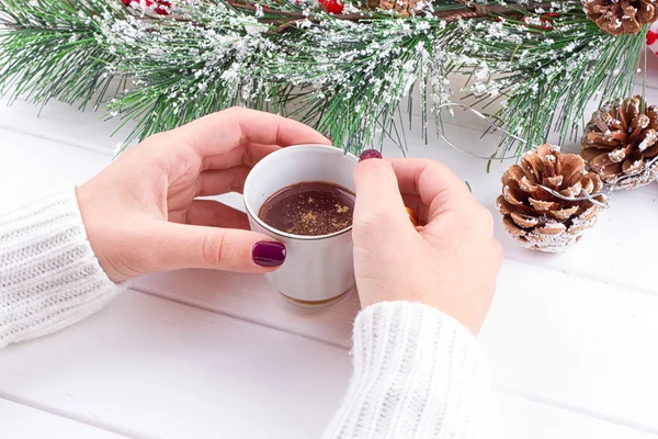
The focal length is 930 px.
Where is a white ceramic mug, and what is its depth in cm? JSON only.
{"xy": [305, 252], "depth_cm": 47.4}
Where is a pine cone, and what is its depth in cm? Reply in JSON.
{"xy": [544, 206], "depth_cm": 52.8}
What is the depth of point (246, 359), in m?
0.518
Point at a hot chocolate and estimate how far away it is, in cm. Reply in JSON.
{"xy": [309, 209], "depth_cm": 50.8}
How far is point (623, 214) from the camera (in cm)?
58.2
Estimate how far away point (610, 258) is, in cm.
56.2
